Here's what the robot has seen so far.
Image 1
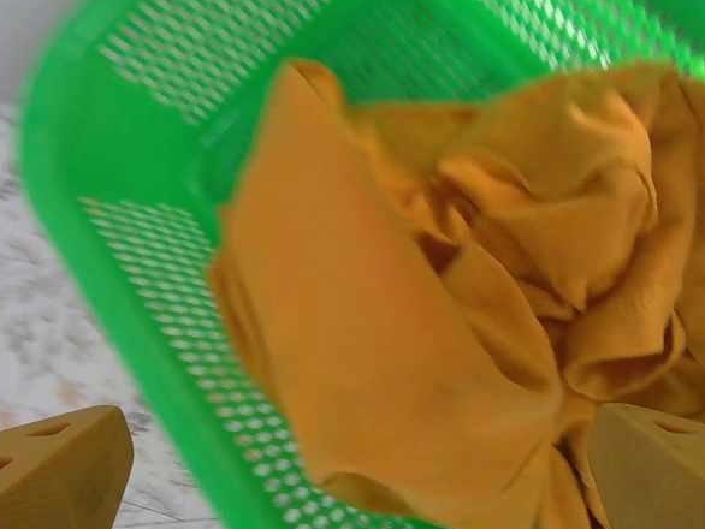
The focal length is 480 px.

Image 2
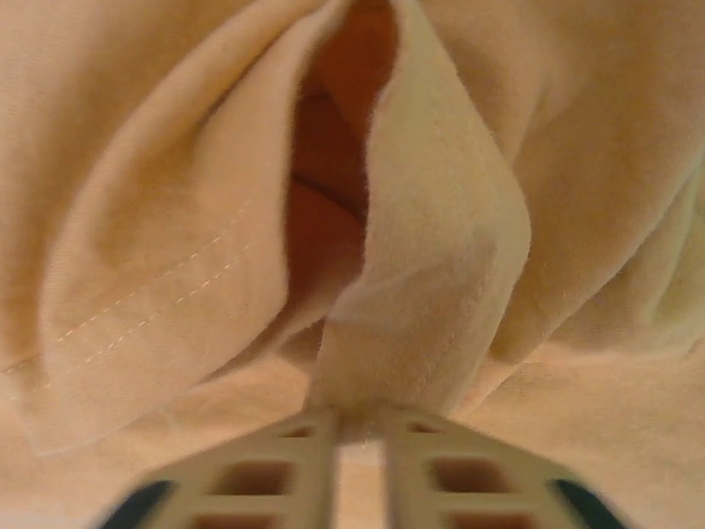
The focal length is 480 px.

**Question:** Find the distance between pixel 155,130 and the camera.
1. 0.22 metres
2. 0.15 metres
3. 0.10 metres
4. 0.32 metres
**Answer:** 3. 0.10 metres

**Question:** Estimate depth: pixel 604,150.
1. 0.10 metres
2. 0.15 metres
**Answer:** 1. 0.10 metres

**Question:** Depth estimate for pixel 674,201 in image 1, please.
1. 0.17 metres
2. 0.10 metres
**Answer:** 1. 0.17 metres

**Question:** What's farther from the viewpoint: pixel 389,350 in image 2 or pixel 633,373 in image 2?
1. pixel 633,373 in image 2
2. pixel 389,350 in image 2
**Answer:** 1. pixel 633,373 in image 2

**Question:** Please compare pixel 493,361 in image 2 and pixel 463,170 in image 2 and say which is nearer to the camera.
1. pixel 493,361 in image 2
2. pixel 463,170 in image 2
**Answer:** 2. pixel 463,170 in image 2

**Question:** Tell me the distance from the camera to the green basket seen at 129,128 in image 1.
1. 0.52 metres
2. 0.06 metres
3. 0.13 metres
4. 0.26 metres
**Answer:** 4. 0.26 metres

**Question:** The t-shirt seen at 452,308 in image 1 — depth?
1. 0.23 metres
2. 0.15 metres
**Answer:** 2. 0.15 metres

